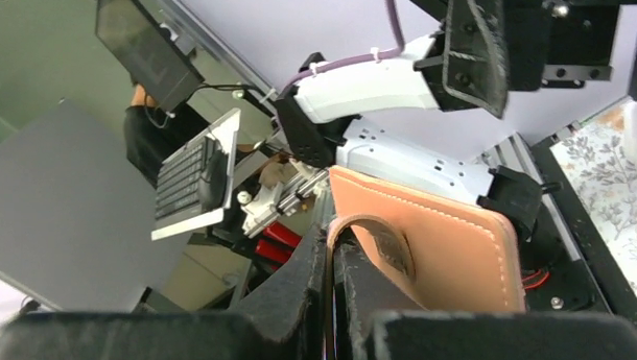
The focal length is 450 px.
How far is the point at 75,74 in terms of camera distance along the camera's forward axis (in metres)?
2.553

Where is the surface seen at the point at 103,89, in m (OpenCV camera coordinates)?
(-1.211, -0.514, 2.573)

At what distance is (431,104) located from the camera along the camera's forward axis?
436 mm

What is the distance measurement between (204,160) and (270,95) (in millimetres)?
168

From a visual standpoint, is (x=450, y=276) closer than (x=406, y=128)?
Yes

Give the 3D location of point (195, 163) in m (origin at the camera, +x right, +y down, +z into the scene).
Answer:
(-0.228, -0.031, 0.850)

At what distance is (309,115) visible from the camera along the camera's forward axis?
553 mm

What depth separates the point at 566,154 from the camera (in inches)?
27.90

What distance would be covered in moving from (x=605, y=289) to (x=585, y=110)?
39.5 centimetres

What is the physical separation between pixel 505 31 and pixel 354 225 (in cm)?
19.8

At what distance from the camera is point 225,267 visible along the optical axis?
11.168ft

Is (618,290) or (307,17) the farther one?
(307,17)

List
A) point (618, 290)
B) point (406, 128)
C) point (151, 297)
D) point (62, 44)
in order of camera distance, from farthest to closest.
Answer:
point (62, 44), point (151, 297), point (406, 128), point (618, 290)

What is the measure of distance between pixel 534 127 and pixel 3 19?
2.727 metres

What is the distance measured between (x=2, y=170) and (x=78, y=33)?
84.2cm

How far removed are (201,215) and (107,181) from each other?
71.56 inches

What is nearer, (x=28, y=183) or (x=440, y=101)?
(x=440, y=101)

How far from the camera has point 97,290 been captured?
6.883ft

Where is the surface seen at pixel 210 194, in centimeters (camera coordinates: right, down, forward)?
(-17.6, 2.4, 74.2)

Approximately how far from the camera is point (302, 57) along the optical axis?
2.652 ft

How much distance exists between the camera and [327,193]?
4.359ft

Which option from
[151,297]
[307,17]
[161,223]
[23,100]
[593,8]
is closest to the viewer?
[593,8]

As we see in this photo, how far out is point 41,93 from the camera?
2.643 m
